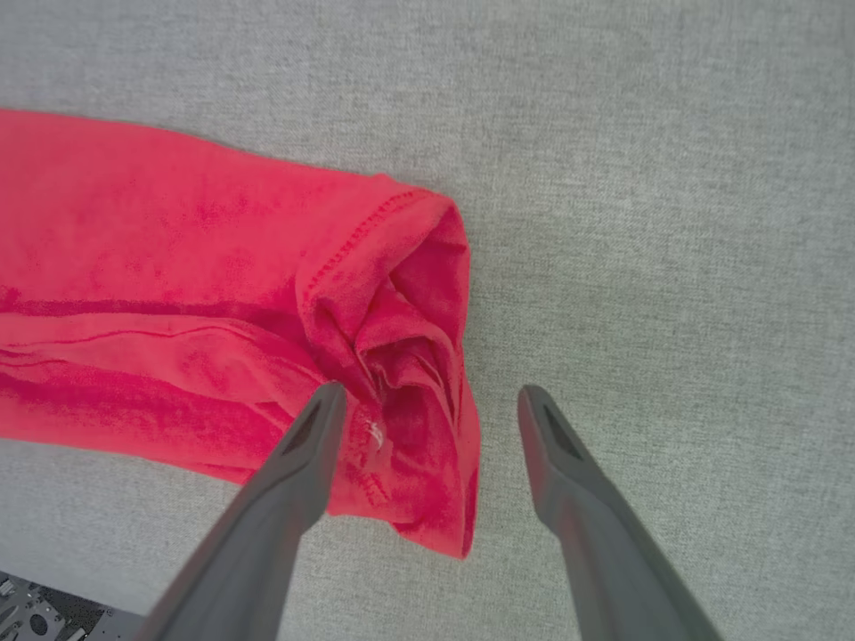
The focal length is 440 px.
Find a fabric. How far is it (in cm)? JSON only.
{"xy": [712, 161], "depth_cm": 14.4}
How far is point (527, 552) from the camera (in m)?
0.16
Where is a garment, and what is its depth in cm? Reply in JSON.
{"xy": [126, 279], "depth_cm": 16.6}
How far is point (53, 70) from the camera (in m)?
0.17
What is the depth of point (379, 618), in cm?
17.7
